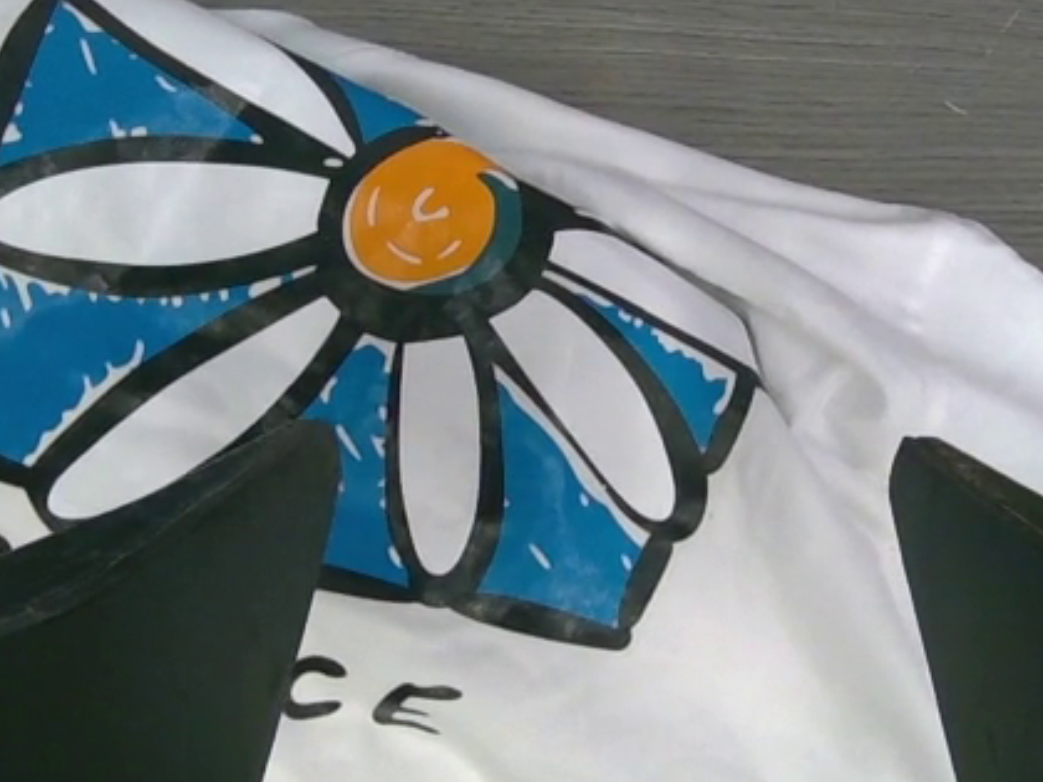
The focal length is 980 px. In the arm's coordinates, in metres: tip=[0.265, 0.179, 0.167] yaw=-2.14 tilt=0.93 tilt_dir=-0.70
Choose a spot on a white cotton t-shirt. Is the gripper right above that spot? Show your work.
White cotton t-shirt: at (619, 371)
Where the gripper would land: (544, 427)
Error right in the picture ≈ 0.019 m
Error up in the picture ≈ 0.016 m
Picture right, in the arm's axes = (cos(yaw), sin(yaw)) = (cos(-2.14), sin(-2.14)) = (-0.539, -0.842)
Picture up, in the arm's axes = (-sin(yaw), cos(yaw)) = (0.842, -0.539)
Move = error right × picture right + error up × picture up = 0.019 × (-0.539, -0.842) + 0.016 × (0.842, -0.539) = (0.003, -0.025) m
New position = tip + move = (0.265, 0.179) + (0.003, -0.025) = (0.268, 0.154) m
Distance to move = √(0.003² + (-0.025)²) = 0.025 m
Lined up (within 0.02 m)? 0.025 ≥ 0.02, so no
